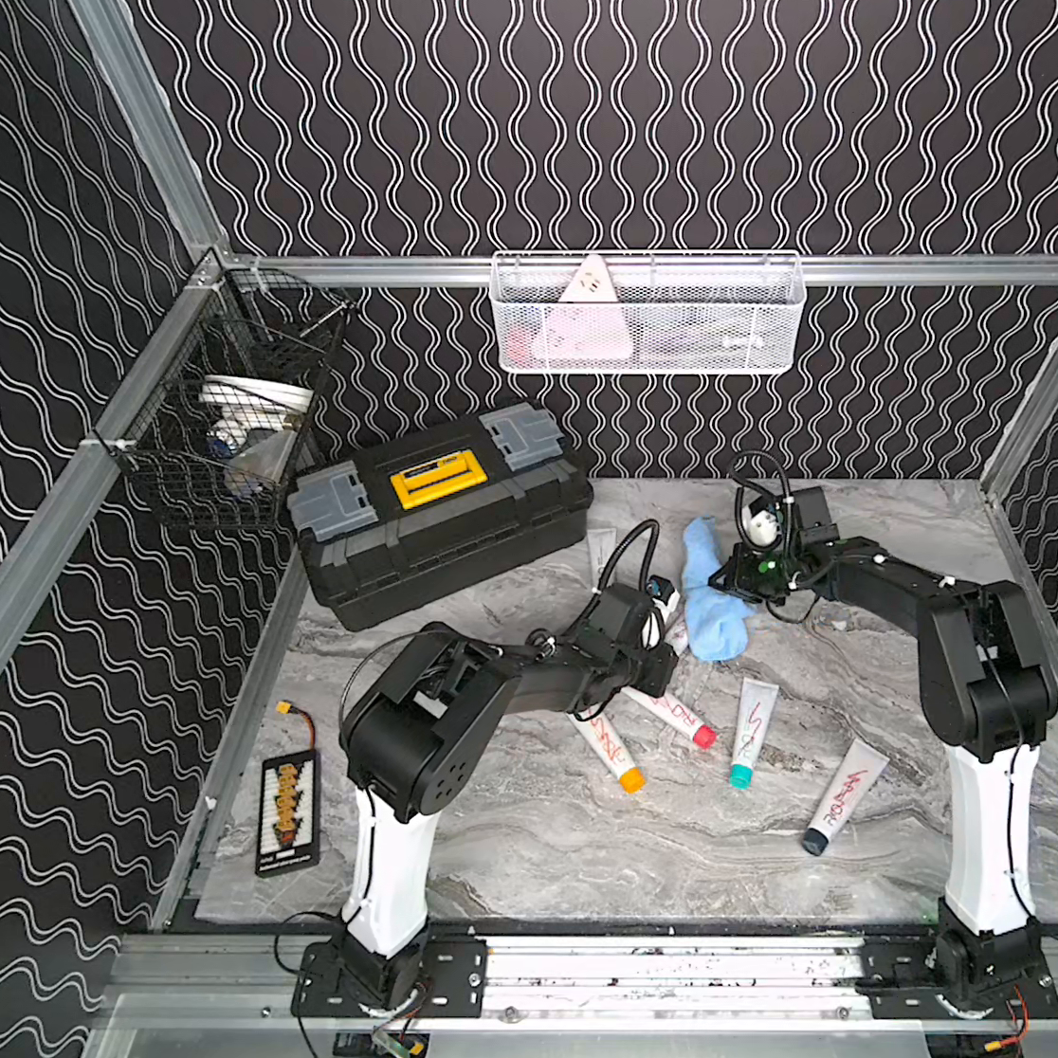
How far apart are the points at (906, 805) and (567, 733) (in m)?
0.438
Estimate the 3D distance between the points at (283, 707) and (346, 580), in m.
0.190
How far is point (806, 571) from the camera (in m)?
0.811
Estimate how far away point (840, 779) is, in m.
0.888
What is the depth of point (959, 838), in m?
0.652
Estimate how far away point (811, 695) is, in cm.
97.6
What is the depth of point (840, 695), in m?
0.977
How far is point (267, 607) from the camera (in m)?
1.104
